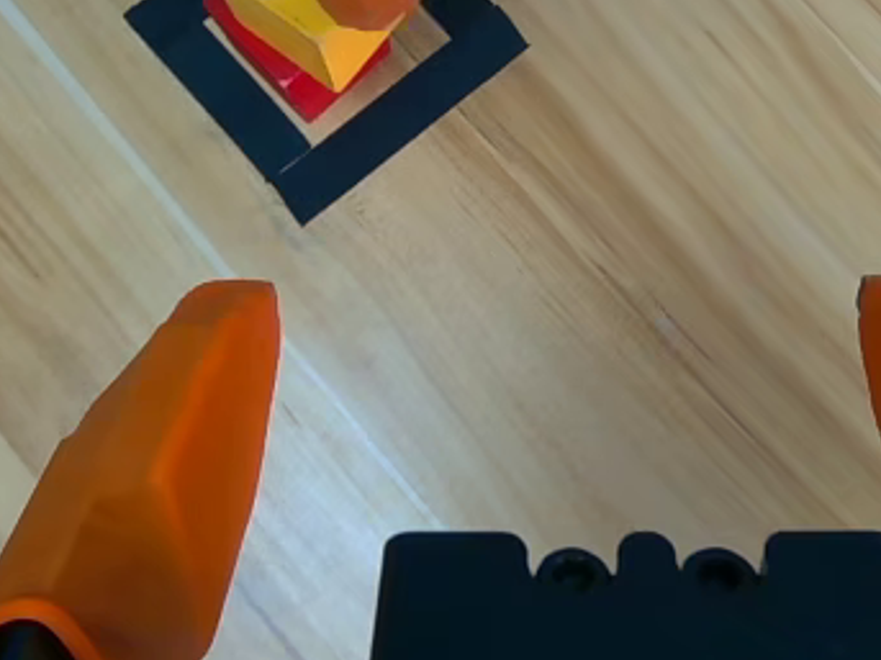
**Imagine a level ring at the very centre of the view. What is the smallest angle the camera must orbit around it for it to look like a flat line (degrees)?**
83 degrees

